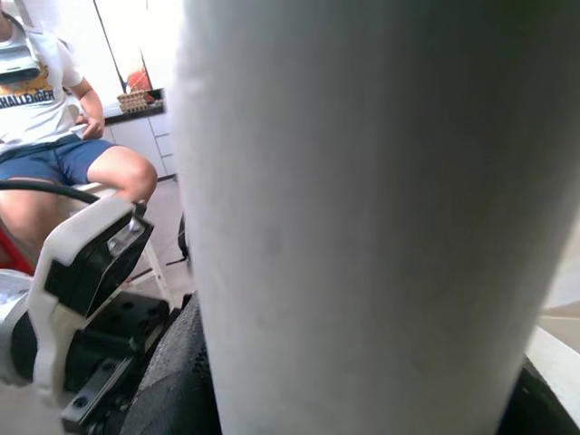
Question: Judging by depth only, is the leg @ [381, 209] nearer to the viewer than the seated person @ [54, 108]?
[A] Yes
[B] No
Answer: A

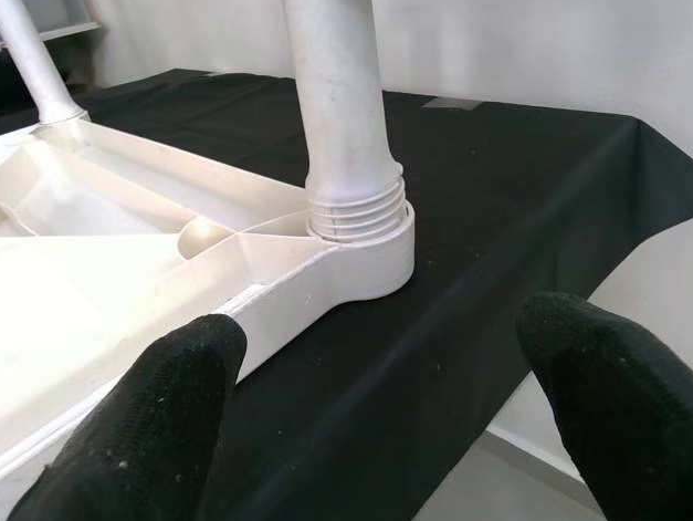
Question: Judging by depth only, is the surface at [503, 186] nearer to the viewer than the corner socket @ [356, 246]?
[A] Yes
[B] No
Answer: B

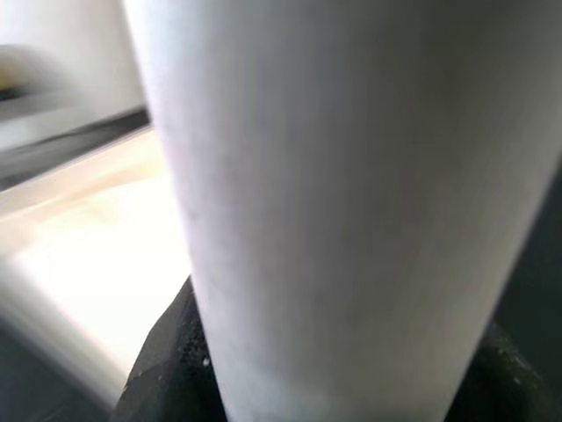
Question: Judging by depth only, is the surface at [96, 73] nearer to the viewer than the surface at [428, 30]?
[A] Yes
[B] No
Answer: B

